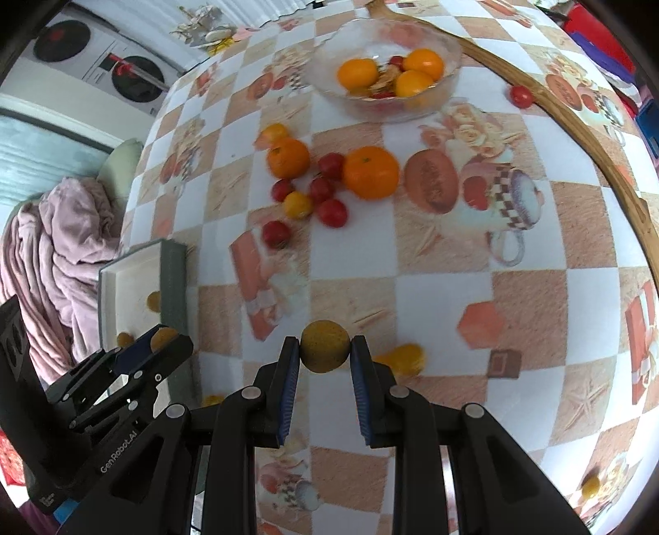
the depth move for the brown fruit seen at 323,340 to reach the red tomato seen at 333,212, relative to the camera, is farther
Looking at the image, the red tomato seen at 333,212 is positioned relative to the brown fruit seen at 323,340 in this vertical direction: up.
